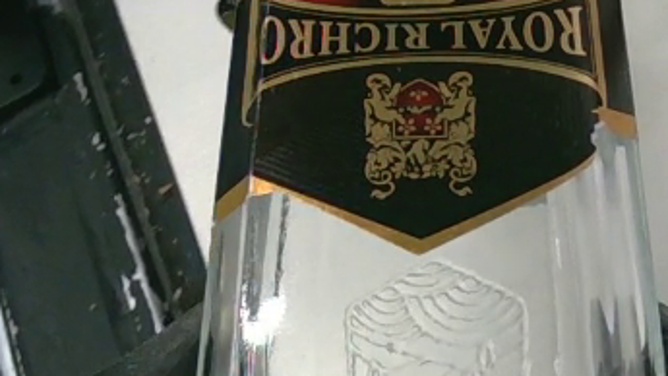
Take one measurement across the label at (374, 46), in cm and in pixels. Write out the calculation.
Real size ≈ 6.2 cm
Edge pixels: (237, 30), (627, 76)
Size in the image = sqrt((627 - 237)^2 + (76 - 30)^2) = 393 px
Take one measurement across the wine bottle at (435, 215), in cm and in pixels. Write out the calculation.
Real size ≈ 6.2 cm
Edge pixels: (215, 215), (643, 215)
Size in the image = 643 - 215 = 428 px
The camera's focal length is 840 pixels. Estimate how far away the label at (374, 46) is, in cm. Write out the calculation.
Distance = focal length * real size / size in the image = 840 * 6.2 / 393 = 13.3 cm
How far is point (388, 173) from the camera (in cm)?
11.8
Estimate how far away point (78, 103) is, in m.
0.372
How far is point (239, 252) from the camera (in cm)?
11.6
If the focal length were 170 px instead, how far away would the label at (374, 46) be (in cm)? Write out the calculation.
Distance = focal length * real size / size in the image = 170 * 6.2 / 393 = 2.7 cm
